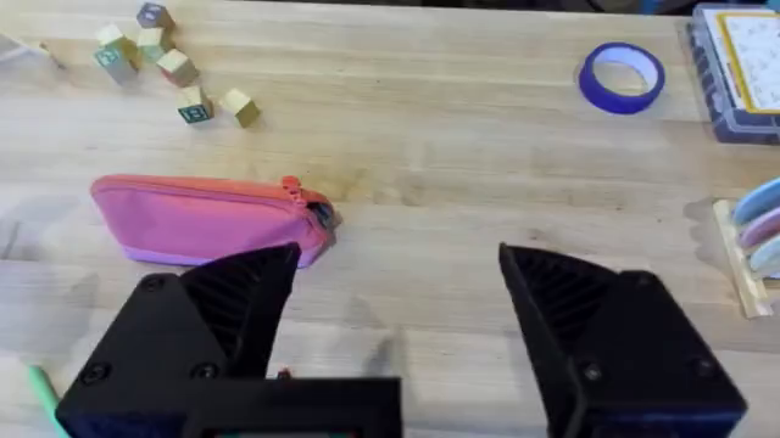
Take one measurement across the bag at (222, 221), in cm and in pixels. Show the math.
Physical size ≈ 22.4 cm
Endpoints: (106, 220), (335, 222)
Size in the image = √((335 − 106)² + (222 − 220)²) = 229 px
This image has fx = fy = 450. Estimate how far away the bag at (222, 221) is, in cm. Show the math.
Depth = focal length × physical size / size in the image = 450 × 22.4 / 229 = 44.0 cm
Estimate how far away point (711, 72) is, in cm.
54.6
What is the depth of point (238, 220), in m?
0.42
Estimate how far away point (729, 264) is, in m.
0.47
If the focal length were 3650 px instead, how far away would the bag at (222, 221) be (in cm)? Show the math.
Depth = focal length × physical size / size in the image = 3650 × 22.4 / 229 = 357.0 cm
